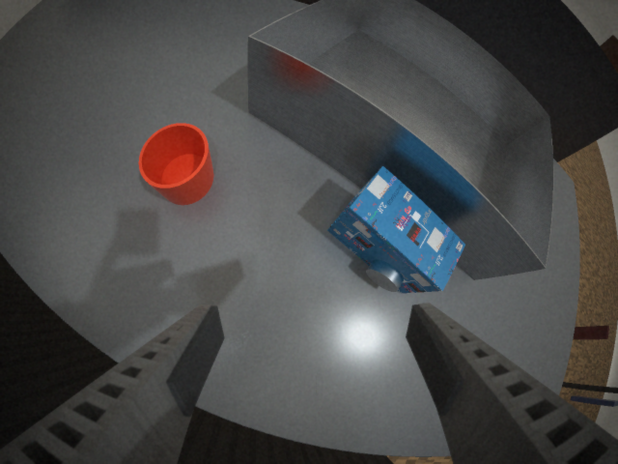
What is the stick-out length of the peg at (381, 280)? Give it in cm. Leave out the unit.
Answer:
1.2
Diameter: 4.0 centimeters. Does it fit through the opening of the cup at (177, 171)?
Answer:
Yes.
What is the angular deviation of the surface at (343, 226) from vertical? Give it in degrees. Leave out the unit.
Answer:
0
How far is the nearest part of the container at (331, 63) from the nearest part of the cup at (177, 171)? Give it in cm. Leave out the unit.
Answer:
7.4
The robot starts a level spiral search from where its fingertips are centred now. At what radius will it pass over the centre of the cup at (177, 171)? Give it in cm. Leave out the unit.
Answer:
16.3
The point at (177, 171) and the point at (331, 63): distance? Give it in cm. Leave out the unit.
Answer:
26.3
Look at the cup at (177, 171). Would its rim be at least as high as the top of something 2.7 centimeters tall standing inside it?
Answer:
Yes.
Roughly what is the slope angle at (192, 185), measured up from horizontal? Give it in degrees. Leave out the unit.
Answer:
88
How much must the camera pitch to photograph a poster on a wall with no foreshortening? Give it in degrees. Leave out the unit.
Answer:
73
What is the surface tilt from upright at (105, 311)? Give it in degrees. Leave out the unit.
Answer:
90
